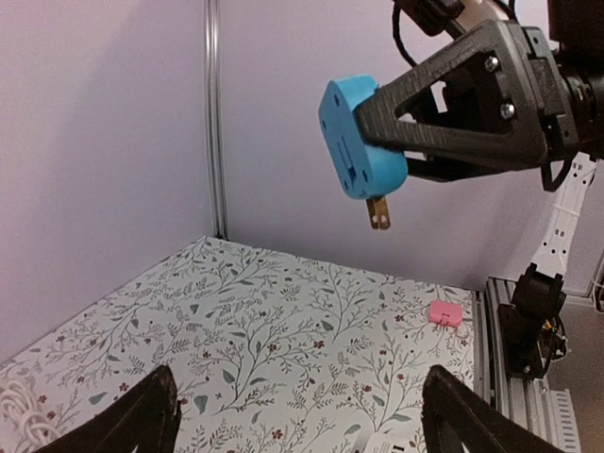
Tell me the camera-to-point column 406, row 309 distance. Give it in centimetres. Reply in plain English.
I'd estimate 58 cm.
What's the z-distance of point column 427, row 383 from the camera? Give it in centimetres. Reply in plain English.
Somewhere near 9 cm.
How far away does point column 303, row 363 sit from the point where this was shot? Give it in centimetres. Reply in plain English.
It's 46 cm away.
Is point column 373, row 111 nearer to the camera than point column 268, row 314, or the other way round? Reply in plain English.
The nearer one is point column 373, row 111.
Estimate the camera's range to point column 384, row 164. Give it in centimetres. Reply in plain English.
That's 13 cm.
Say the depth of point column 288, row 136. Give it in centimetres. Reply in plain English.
It's about 76 cm away.
